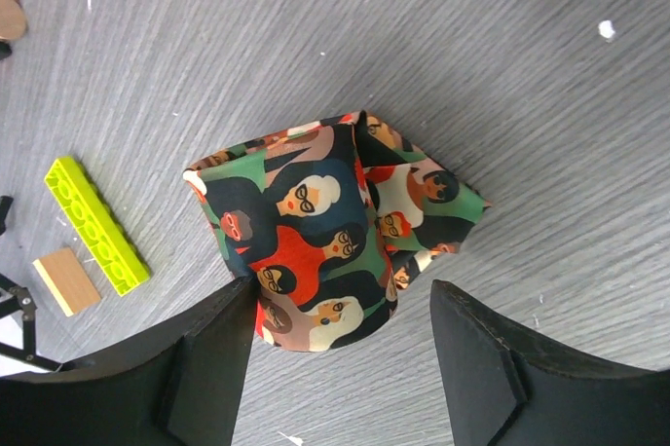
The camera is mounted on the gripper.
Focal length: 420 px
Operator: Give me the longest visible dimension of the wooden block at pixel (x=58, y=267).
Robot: End to end, the wooden block at pixel (x=58, y=267) spans about 49 millimetres.
